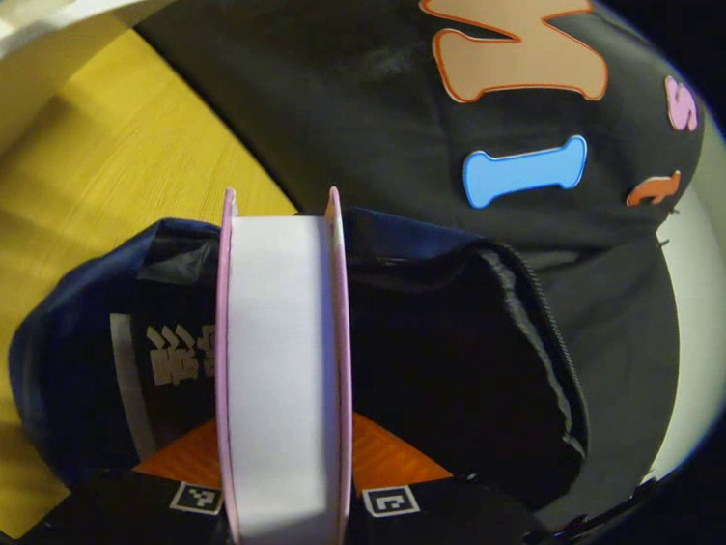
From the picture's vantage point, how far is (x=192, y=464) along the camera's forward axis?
0.223 ft

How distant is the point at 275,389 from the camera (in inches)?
2.77

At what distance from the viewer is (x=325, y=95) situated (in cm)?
35.0

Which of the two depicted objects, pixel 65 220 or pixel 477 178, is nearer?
pixel 65 220

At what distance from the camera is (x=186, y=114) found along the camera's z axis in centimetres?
29.4

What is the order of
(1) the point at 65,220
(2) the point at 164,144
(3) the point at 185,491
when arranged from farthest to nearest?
(2) the point at 164,144 → (1) the point at 65,220 → (3) the point at 185,491

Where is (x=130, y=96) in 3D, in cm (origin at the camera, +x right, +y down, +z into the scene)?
(-22.4, -21.6, 20.2)

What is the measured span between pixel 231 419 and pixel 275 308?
0.035 m

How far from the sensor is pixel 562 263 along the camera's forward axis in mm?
491

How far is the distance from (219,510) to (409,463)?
2.39 inches

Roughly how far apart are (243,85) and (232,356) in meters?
0.418

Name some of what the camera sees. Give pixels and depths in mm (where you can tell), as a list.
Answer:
- bag (160,361)
- pink book (281,381): 72 mm
- yellow wooden table (83,207): 162 mm

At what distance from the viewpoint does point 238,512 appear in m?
0.056

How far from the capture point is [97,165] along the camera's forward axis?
6.81 inches

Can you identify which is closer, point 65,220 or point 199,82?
point 65,220

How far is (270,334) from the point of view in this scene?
7.5 cm

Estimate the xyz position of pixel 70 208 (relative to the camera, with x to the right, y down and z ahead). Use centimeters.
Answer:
(-21.3, -5.9, 14.9)

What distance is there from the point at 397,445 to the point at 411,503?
1.35 inches
